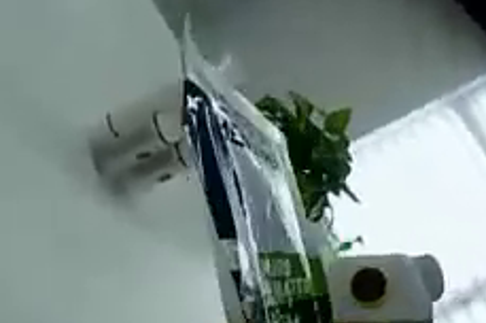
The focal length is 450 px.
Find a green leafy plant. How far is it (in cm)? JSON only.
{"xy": [308, 147], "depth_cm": 120.1}
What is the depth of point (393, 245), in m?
2.525
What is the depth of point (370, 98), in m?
2.927
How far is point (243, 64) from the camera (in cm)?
320.4
